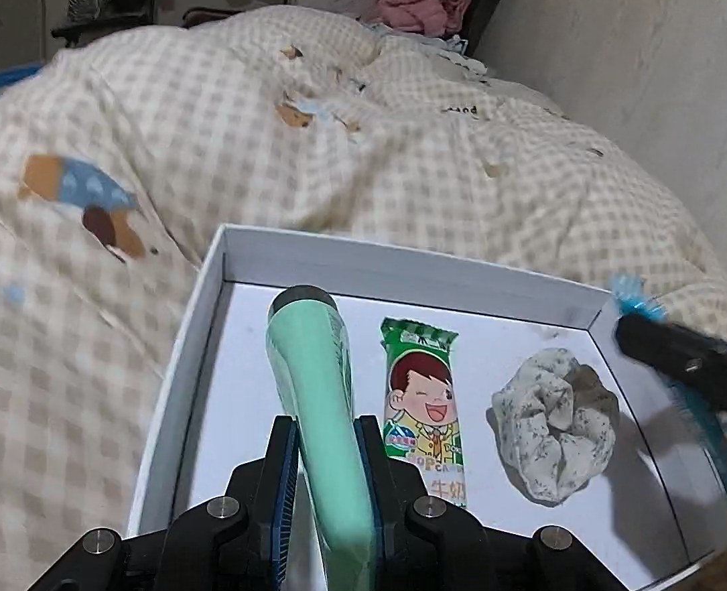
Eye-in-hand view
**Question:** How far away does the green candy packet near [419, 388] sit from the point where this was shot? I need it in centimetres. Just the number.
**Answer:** 18.5

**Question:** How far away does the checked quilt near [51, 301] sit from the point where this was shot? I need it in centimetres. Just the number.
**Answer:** 12.9

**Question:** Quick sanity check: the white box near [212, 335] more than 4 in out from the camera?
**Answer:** yes

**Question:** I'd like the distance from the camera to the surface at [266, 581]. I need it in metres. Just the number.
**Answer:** 0.058

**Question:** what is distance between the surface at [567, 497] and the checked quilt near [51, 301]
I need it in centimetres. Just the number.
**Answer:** 25.0

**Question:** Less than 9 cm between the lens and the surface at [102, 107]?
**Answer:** no

